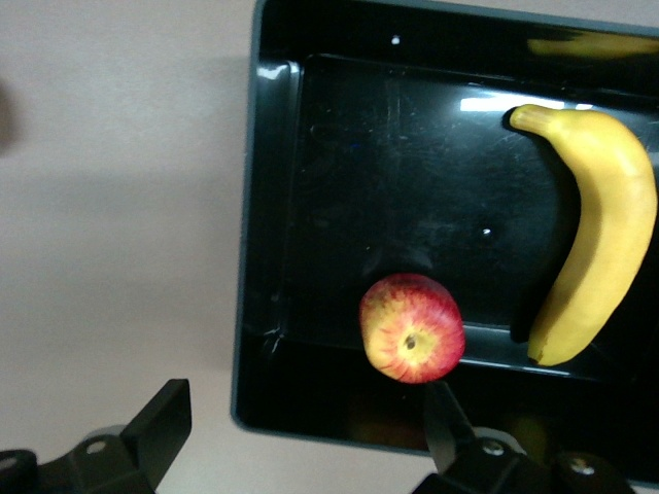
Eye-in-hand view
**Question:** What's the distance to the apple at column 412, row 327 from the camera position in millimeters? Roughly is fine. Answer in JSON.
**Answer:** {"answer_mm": 256}

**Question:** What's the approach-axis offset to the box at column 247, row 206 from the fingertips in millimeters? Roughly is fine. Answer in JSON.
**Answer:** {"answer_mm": 46}

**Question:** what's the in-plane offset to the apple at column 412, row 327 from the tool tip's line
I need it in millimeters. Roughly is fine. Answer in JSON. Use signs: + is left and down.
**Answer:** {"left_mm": -61, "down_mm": -5}

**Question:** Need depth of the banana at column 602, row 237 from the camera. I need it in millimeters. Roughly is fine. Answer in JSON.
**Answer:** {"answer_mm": 260}

